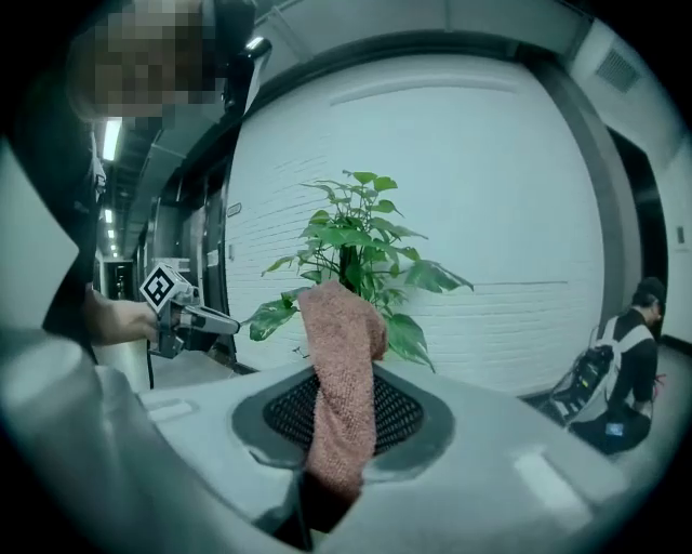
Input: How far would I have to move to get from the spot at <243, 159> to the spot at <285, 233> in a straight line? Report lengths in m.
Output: 1.220 m
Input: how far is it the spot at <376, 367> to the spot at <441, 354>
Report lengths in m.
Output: 1.099 m
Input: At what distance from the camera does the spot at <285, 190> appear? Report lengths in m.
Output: 1.225 m
